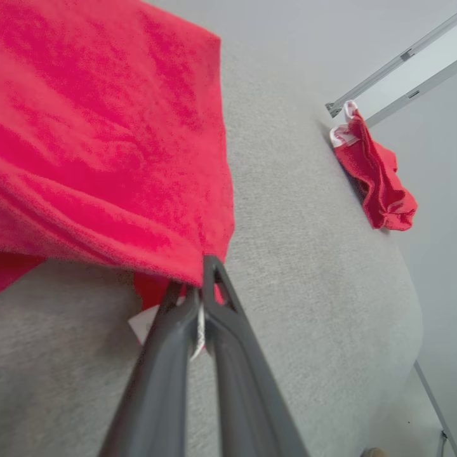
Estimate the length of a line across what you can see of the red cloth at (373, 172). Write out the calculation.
Real span ~ 17.3 cm
Opposite edges: (348, 122), (403, 230)
Span in pixels = sqrt((403 - 348)**2 + (230 - 122)**2) = 121 px
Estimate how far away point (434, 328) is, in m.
1.04
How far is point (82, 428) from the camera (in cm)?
10.8
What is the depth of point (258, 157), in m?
0.26
